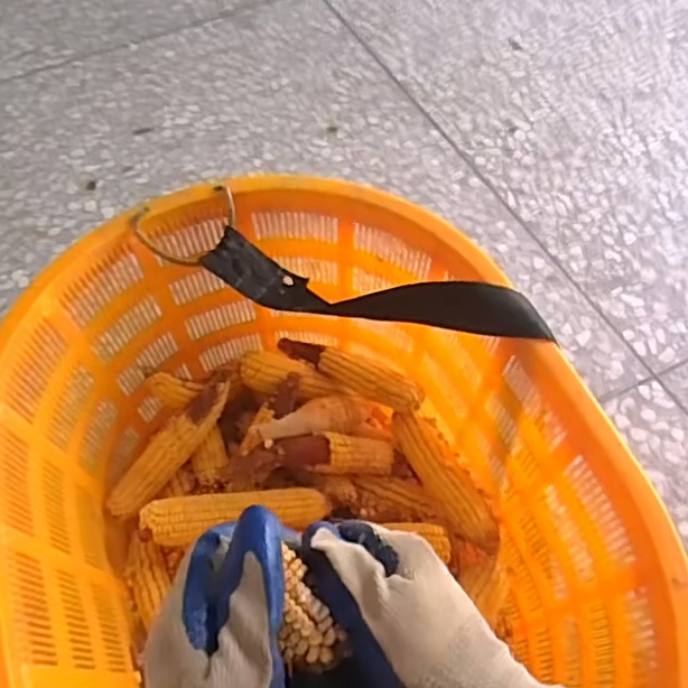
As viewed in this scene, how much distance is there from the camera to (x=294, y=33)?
140.1cm

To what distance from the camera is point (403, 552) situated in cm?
30.6

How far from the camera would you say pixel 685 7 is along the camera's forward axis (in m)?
1.460

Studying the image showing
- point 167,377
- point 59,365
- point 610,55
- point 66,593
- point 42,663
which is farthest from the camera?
point 610,55

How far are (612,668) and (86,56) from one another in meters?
1.381

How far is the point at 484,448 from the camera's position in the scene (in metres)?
0.707

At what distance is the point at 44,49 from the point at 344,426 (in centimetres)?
109.1

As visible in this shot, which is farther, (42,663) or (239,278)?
(239,278)

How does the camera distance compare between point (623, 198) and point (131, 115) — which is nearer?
point (623, 198)

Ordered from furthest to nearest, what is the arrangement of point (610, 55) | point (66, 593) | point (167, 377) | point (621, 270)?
1. point (610, 55)
2. point (621, 270)
3. point (167, 377)
4. point (66, 593)

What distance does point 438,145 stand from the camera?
120.5 centimetres

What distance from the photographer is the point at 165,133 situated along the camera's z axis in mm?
1231

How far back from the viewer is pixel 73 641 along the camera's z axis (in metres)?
0.550

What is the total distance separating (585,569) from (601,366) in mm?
419

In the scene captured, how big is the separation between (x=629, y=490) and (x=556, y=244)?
63.2 centimetres

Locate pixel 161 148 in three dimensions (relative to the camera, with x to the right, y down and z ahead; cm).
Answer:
(-32.0, -34.4, 121.4)

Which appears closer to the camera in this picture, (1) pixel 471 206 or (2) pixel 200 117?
(1) pixel 471 206

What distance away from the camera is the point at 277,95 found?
1275 mm

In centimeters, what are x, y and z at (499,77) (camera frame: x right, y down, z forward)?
(29.6, -50.8, 131.7)

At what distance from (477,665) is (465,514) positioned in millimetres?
447

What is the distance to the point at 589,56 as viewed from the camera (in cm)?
134.2

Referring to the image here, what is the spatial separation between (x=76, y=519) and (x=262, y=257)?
1.014 feet

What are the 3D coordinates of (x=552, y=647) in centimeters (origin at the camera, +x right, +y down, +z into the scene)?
(19.9, 28.9, 65.7)
